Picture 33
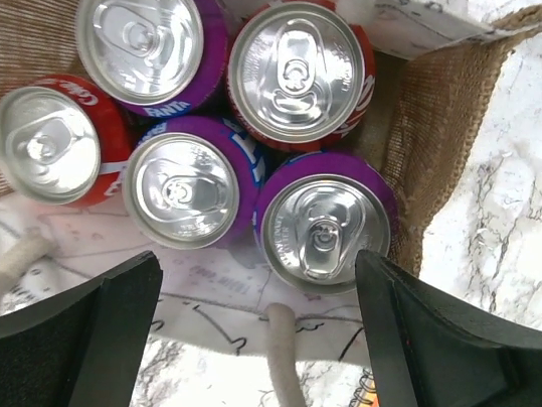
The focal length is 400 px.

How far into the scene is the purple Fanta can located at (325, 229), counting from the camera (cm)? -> 16.4 centimeters
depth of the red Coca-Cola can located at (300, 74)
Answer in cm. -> 15.7 centimeters
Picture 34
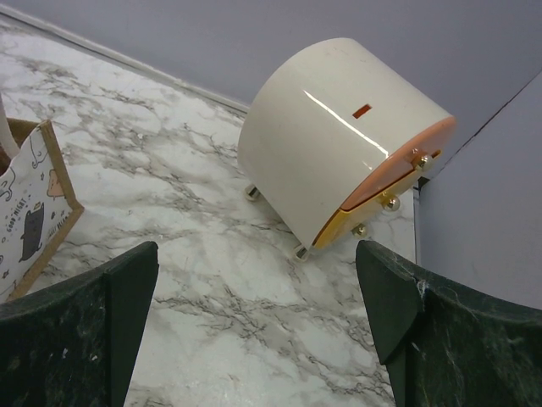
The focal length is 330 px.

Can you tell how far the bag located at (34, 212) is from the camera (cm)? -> 34.8 centimeters
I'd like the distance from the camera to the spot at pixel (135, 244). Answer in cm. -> 44.8 centimeters
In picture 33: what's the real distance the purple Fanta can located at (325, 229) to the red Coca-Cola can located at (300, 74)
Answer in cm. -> 6.4 centimeters
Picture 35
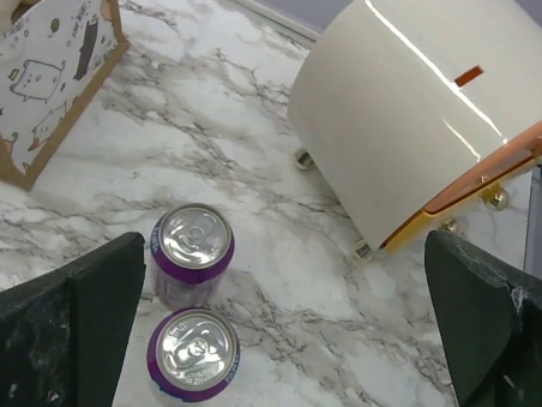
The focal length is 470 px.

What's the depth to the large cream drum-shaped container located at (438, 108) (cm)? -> 33.2 centimeters
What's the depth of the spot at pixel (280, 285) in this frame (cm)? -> 48.6 centimeters
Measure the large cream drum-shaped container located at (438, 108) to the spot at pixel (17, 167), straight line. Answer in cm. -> 37.1 centimeters
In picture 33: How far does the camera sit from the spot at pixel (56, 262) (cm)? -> 17.3 centimeters
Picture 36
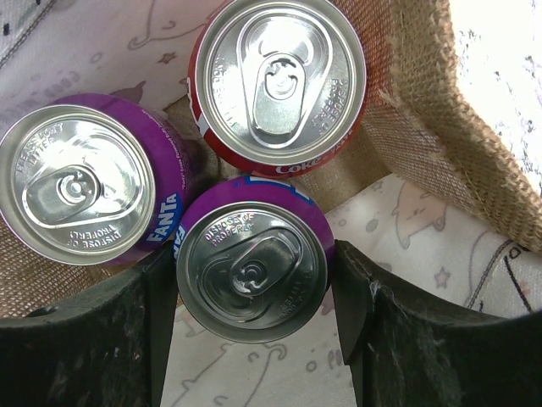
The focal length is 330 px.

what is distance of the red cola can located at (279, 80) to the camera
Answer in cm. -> 10.4 centimeters
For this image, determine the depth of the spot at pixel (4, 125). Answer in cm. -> 10.8 centimeters
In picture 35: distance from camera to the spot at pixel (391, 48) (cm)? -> 35.1 centimeters
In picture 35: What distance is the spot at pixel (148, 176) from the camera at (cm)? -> 50.5 centimeters
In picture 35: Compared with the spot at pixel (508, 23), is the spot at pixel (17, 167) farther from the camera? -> Yes
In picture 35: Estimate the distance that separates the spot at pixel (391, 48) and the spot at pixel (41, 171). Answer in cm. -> 35.5 centimeters
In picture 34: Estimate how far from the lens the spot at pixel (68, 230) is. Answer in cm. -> 43.0 centimeters
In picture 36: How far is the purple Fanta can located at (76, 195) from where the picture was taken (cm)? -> 11.0 centimeters
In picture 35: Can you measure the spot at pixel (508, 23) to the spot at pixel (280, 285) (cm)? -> 31.6 centimeters
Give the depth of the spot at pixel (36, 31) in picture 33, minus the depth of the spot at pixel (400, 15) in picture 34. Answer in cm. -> -32.2 centimeters
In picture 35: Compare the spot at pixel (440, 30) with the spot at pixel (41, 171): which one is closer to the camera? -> The spot at pixel (440, 30)
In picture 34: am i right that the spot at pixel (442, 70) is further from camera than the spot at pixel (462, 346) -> Yes
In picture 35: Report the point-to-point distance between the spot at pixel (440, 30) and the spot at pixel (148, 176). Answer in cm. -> 32.0 centimeters
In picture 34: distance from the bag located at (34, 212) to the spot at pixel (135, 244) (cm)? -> 12.9 centimeters
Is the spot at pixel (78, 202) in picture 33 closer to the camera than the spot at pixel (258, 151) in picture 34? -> Yes
